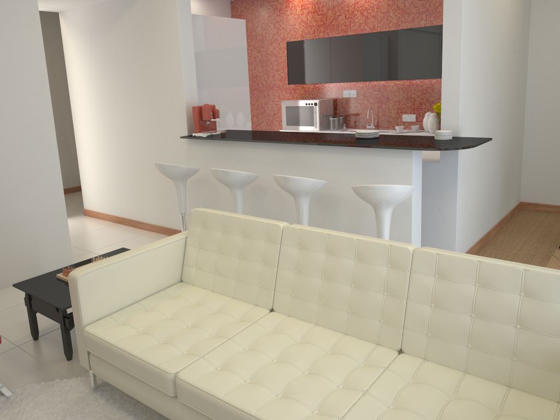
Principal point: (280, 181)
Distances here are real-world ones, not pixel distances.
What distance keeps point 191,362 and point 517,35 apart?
497 cm

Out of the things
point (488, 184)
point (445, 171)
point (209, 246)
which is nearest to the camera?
point (209, 246)

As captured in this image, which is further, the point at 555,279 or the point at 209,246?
the point at 209,246

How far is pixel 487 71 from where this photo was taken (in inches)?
180

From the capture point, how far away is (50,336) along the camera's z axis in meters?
3.52

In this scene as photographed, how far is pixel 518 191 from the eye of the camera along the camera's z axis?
20.0ft

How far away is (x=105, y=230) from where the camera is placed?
6.11 meters

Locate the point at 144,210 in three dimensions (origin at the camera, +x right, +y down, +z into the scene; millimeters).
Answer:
(-1676, 357, 5994)

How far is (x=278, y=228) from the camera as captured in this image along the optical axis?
280 cm

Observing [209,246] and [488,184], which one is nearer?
[209,246]

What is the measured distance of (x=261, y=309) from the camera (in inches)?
110

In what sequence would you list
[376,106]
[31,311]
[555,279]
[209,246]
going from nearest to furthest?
[555,279] < [209,246] < [31,311] < [376,106]

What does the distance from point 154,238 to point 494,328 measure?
4359 mm

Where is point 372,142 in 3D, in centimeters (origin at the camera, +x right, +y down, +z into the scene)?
(76, -32, 398)

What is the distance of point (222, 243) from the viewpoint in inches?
120

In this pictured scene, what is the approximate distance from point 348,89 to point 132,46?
3.33 metres

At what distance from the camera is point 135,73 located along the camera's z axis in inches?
221

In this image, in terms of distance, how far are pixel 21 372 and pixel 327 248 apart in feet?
7.00

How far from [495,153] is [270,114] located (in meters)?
4.27

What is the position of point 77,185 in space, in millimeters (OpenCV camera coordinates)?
(-3583, 75, 8561)

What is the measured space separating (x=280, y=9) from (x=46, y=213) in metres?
5.07

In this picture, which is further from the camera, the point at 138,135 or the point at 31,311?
the point at 138,135

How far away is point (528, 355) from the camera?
1973mm
